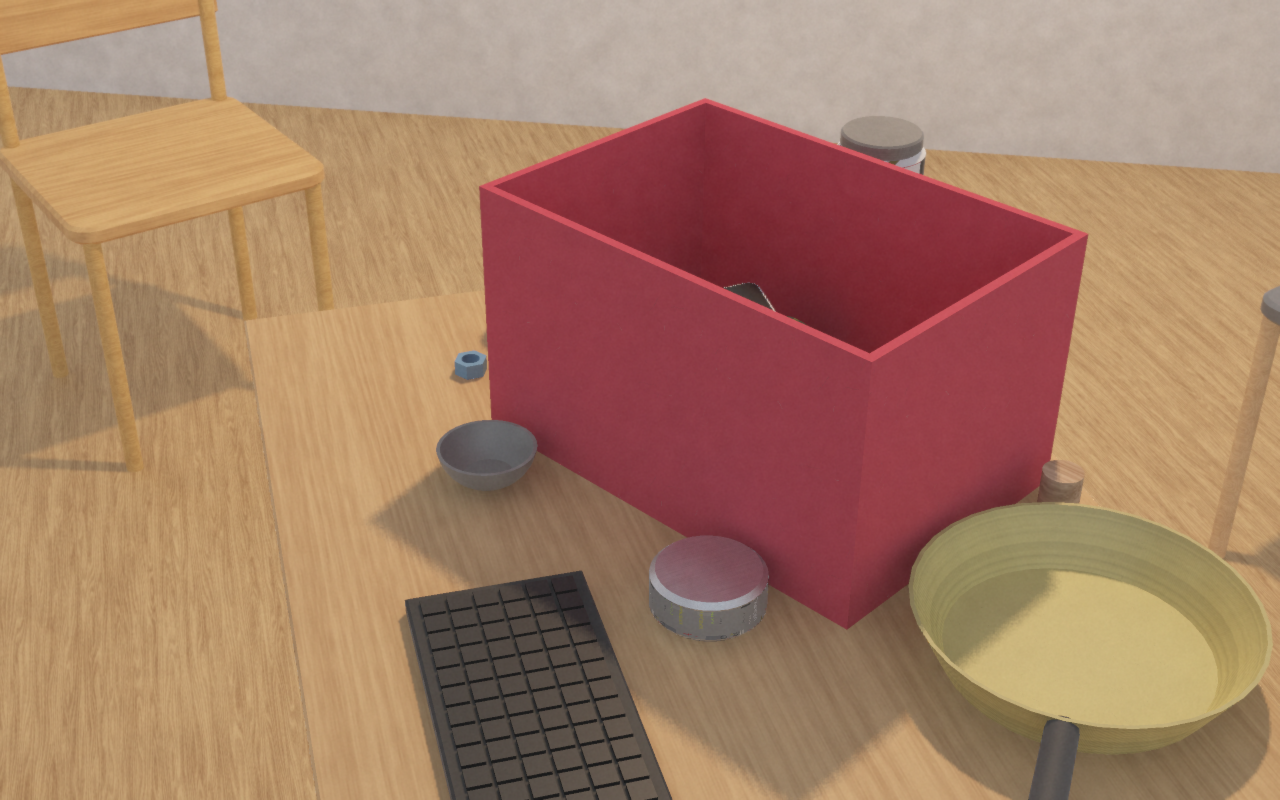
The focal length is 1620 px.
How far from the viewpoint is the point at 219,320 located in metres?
3.204

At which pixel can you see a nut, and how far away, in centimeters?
[470, 365], 142.4 centimeters

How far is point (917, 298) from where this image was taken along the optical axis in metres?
1.314

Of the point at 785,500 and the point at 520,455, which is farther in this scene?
the point at 520,455

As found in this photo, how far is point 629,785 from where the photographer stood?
39.02 inches

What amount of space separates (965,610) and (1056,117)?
2.919 metres

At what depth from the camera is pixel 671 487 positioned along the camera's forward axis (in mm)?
1223

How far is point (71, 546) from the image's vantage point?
2.576m

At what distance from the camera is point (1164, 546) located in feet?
3.838

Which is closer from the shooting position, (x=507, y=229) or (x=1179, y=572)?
(x=1179, y=572)

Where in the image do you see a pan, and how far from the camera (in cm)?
(1087, 629), 113.8 cm

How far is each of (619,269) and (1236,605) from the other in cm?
49.1

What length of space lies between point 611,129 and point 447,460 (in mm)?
2844

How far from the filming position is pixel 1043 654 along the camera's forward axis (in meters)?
1.115

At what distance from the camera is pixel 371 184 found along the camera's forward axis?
3756 millimetres

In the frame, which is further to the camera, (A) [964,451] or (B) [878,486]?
(A) [964,451]

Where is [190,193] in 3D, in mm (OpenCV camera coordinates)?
(-729, -335, 2620)

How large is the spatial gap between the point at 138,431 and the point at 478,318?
1532 millimetres

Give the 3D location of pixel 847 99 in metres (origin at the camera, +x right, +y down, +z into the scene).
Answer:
(0.503, -0.728, 3.912)
